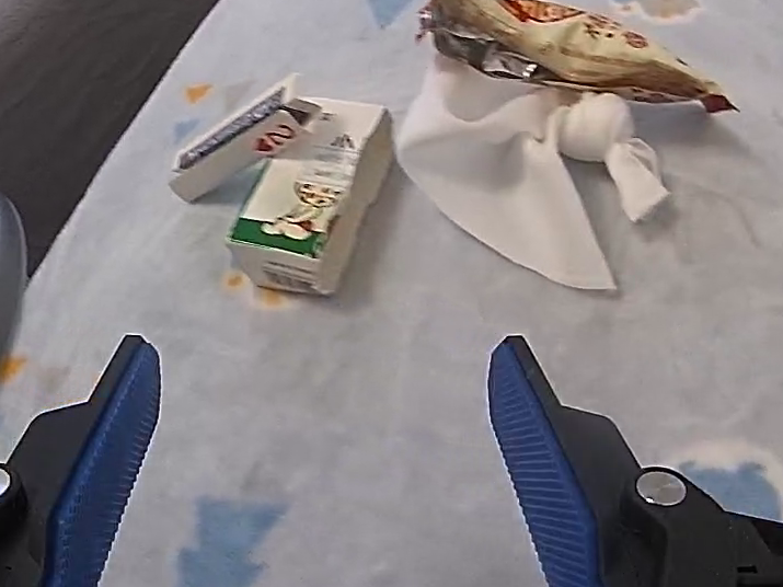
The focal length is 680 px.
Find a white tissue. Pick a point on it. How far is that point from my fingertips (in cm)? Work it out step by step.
Where the fingertips would meet: pixel (330, 385), depth ≈ 12.9 cm
White tissue: pixel (524, 162), depth ≈ 24.0 cm
Ahead = object depth − fingertip depth = 24.0 − 12.9 = 11.1 cm
Right of the fingertips ≈ 7.2 cm
Down from the fingertips ≈ -5.0 cm
Distance = √(ahead² + right² + down²) = √(11.1² + 7.2² + (-5.0)²) = 14.1 cm
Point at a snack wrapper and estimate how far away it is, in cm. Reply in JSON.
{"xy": [573, 48], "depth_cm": 23.4}
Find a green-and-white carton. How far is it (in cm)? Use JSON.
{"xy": [314, 208], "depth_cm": 24.5}
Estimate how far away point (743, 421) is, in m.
0.17
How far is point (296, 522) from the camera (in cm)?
19.6
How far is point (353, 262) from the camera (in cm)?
25.8
